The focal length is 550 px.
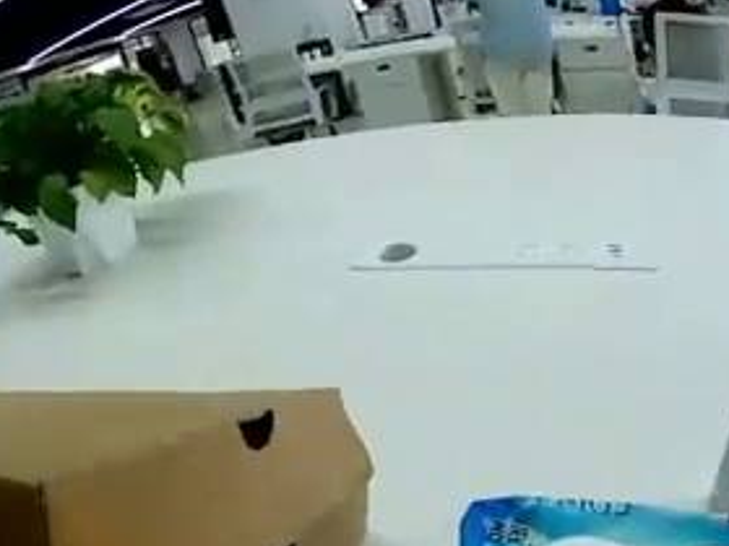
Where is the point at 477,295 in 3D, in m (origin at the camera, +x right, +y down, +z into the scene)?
(0.094, 0.015, 0.447)

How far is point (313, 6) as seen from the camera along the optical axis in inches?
195.19

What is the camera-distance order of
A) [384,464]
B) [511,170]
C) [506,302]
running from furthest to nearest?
1. [511,170]
2. [506,302]
3. [384,464]

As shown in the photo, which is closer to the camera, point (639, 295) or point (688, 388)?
point (688, 388)

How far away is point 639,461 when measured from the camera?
0.263m

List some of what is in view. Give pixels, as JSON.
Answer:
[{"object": "lid", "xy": [37, 479]}]

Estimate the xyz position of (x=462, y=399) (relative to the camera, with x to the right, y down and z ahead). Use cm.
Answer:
(6.3, 7.6, 33.6)

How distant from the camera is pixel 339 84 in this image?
134.12 inches

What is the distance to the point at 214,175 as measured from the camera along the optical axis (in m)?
1.056

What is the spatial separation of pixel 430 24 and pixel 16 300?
4.985m

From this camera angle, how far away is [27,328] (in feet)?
1.953

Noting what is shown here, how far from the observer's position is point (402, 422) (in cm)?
32.7

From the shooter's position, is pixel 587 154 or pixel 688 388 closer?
pixel 688 388

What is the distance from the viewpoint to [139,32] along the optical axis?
5501 millimetres

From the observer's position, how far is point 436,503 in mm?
265

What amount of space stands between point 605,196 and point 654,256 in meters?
0.153

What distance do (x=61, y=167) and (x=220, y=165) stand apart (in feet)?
1.753

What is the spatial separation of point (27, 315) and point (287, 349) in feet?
1.448
